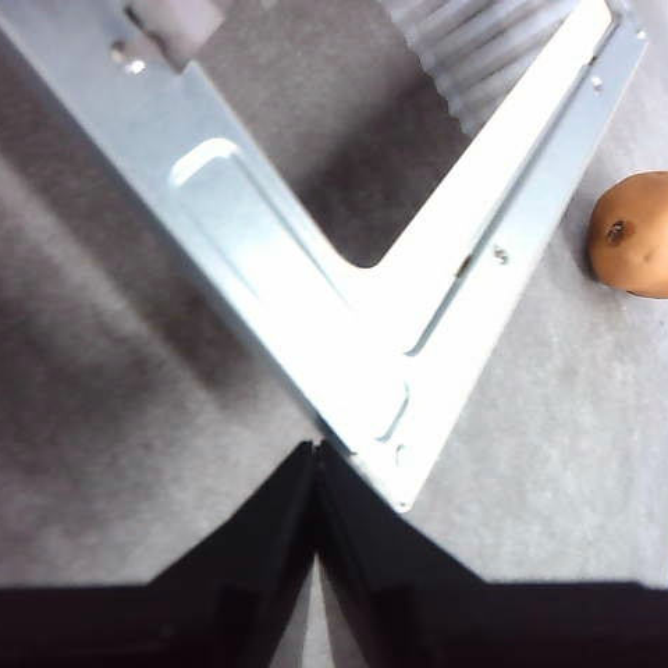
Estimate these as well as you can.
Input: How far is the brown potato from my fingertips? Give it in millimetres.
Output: Approximately 249 mm
